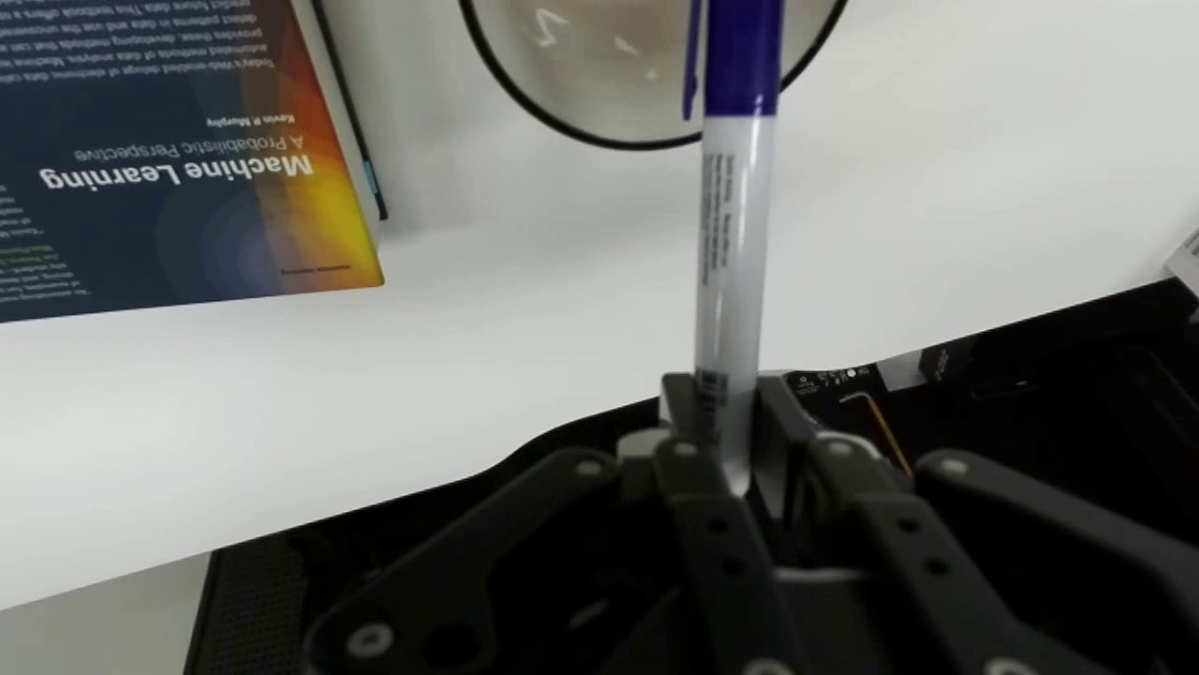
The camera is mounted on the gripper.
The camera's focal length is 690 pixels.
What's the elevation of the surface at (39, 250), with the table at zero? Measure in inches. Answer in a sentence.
It's 1.8 inches up.
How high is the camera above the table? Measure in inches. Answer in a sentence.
The camera is at 10.0 inches.
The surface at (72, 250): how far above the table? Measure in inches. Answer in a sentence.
It's 1.8 inches up.
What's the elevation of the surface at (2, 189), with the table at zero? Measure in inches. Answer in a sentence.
It's 1.7 inches up.
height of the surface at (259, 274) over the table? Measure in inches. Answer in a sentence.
Its height is 1.8 inches.
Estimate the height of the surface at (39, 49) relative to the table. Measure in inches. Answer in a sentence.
Its height is 1.7 inches.
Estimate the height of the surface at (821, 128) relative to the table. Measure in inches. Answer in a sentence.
Its height is 0.0 inches.
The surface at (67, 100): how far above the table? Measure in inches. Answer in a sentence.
It's 1.7 inches up.
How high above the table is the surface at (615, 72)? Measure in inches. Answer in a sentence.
It's 3.1 inches up.
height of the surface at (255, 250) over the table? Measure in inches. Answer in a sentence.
Its height is 1.8 inches.
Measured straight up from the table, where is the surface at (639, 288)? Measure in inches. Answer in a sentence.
Its height is 0.0 inches.
